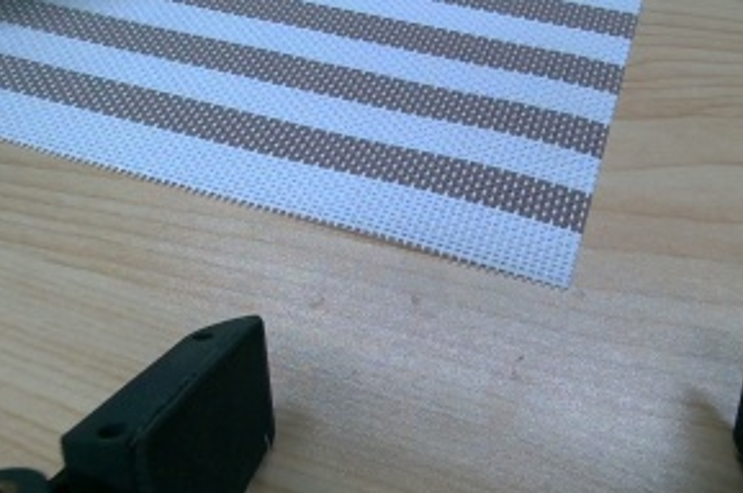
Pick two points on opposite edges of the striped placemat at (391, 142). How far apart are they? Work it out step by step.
True size ≈ 14.3 cm
Edges: (16, 142), (602, 142)
Size in the image = 602 - 16 = 586 px
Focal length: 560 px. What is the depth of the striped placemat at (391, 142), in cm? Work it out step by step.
Depth = focal length · true size / size in the image = 560 · 14.3 / 586 = 13.7 cm
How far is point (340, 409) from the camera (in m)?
0.105
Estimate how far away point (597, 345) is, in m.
0.111
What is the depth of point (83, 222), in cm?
12.5
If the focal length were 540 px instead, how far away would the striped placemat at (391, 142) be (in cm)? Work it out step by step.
Depth = focal length · true size / size in the image = 540 · 14.3 / 586 = 13.2 cm
